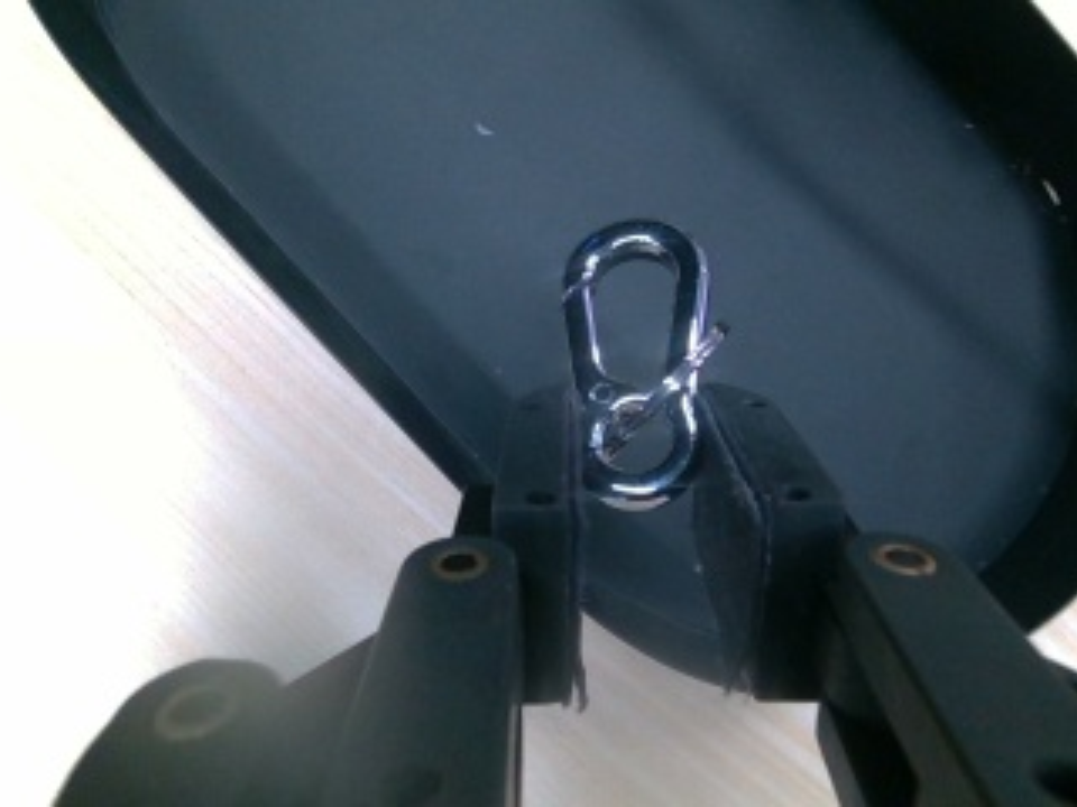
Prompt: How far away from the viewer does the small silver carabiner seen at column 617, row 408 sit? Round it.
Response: The camera is 10 centimeters from the small silver carabiner seen at column 617, row 408.

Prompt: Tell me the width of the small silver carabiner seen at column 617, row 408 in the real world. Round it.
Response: About 2 centimeters.

